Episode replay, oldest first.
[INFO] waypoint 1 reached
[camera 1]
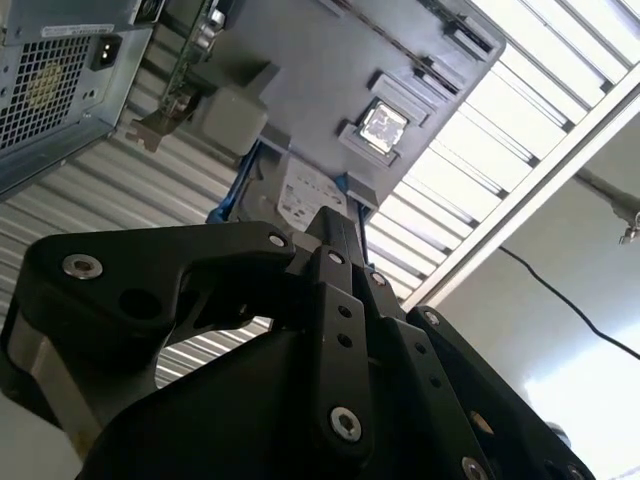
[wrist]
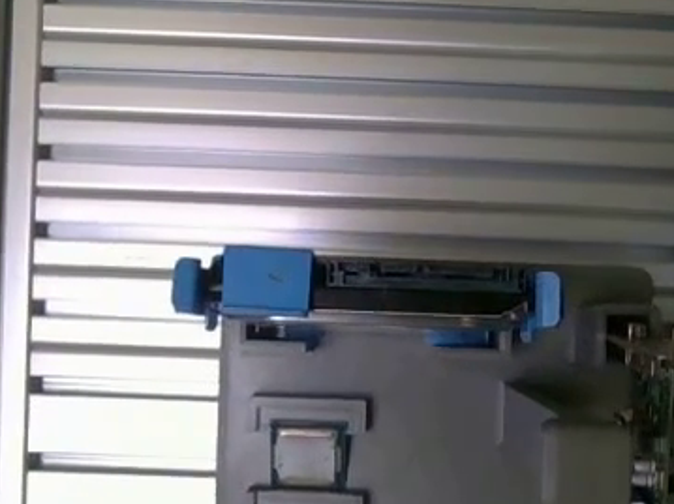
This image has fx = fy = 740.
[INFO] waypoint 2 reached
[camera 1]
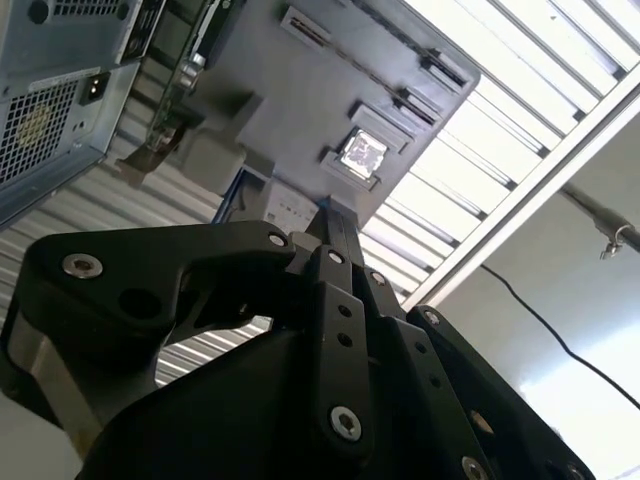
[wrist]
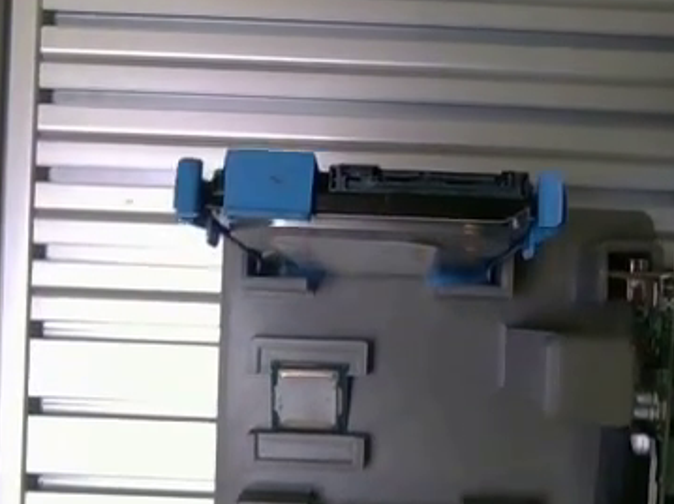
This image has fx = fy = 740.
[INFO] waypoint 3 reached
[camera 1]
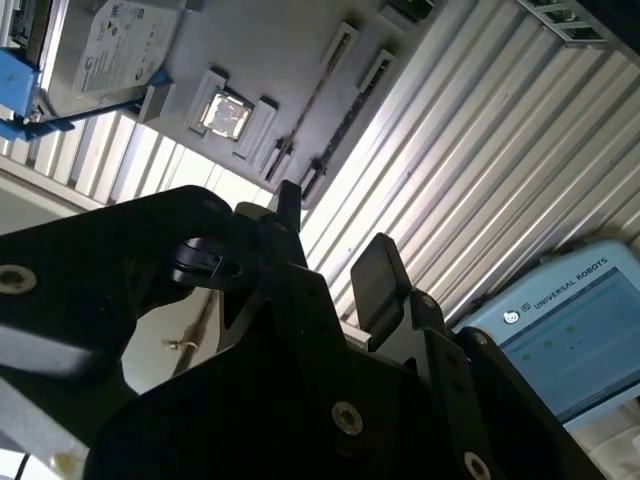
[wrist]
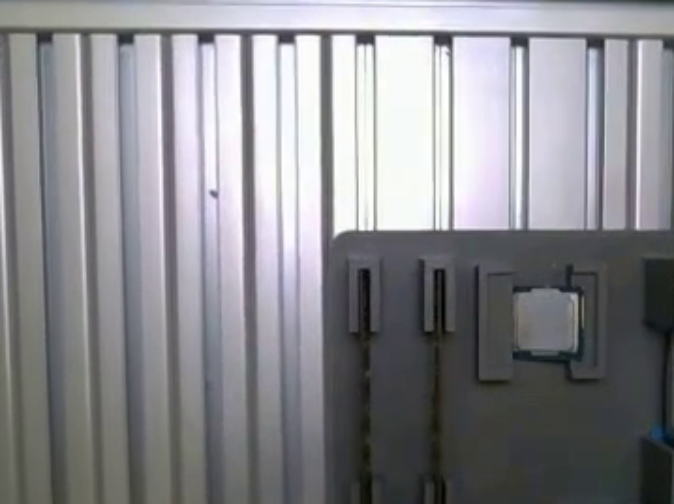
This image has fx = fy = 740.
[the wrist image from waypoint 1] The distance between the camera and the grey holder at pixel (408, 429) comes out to 36 centimetres.
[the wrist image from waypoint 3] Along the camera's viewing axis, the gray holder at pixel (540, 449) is 37 centimetres out.
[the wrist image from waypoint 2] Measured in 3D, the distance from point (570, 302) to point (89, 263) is 24 centimetres.
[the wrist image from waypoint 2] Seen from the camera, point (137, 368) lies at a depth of 38 centimetres.
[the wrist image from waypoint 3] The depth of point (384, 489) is 37 centimetres.
